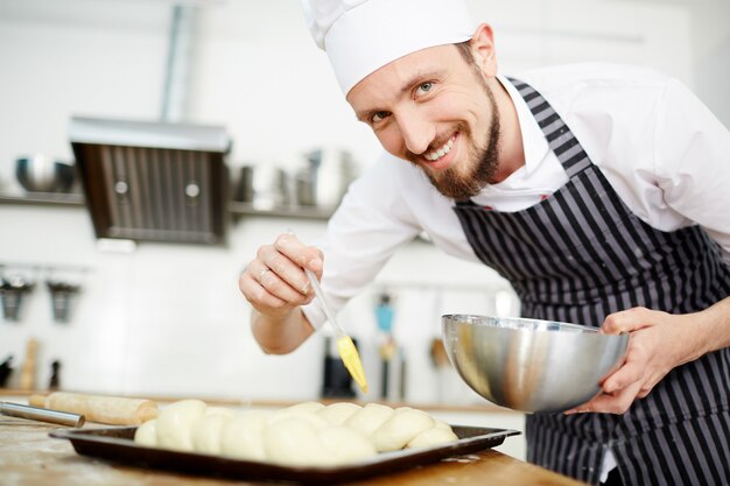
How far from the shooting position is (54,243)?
300 cm

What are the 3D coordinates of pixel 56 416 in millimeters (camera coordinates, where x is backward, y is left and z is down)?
(-1003, 528, 297)

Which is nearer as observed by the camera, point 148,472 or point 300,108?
point 148,472

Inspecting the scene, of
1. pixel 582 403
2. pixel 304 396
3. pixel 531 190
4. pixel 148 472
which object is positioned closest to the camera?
pixel 148 472

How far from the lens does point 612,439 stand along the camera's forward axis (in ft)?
3.88

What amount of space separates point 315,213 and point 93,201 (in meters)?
1.06

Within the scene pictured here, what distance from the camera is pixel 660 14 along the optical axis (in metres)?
3.47

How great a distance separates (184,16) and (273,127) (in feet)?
2.46

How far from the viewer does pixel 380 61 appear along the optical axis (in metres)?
1.10

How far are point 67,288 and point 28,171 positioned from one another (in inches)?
22.9

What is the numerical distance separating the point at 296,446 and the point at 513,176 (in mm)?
753

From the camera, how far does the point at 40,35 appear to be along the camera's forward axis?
10.3ft

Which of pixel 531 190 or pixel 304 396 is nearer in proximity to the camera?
pixel 531 190

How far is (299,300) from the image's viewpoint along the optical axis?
3.43 ft

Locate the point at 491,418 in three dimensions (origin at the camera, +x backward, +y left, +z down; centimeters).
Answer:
(-268, -58, 80)

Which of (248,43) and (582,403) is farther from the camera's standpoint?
(248,43)

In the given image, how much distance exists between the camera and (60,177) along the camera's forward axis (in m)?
2.81

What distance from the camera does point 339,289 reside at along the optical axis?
1.52 metres

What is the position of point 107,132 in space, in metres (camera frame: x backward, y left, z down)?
(-2.62, 1.15, -0.49)

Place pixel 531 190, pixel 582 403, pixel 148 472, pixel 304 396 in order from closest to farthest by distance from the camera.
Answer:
1. pixel 148 472
2. pixel 582 403
3. pixel 531 190
4. pixel 304 396

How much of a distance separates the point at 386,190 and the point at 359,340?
1695mm

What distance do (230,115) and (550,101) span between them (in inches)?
90.3

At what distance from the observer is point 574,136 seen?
3.91 ft
